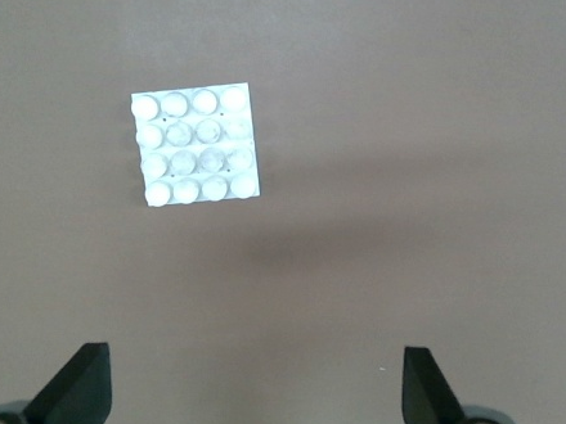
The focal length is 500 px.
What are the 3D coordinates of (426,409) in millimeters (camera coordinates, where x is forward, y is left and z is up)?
(126, -36, -49)

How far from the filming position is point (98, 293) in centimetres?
60.8

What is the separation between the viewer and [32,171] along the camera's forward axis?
1.861ft

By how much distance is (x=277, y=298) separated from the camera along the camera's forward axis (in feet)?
2.01

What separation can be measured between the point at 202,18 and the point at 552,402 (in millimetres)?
647

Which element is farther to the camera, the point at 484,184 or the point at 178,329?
the point at 178,329

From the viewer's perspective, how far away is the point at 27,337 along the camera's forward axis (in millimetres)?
624

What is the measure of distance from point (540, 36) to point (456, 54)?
96 mm

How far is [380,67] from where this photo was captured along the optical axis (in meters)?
0.54

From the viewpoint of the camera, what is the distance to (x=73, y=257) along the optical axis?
23.46 inches

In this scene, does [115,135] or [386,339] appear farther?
[386,339]

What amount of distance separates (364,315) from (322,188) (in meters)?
0.17

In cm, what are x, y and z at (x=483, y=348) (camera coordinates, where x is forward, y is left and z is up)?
(63.3, -25.2, -17.2)

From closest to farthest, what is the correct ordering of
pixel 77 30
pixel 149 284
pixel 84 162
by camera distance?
1. pixel 77 30
2. pixel 84 162
3. pixel 149 284

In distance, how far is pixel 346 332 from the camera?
625 millimetres

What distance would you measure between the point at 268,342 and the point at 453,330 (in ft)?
0.76

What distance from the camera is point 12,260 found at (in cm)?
59.6

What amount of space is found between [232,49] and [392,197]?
0.25m

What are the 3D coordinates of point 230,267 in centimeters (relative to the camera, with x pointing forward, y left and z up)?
(60.1, 6.2, -6.6)

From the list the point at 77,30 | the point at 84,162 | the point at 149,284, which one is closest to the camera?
the point at 77,30

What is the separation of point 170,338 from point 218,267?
0.362 ft

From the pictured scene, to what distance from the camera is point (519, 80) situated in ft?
1.77

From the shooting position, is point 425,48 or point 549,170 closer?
point 425,48
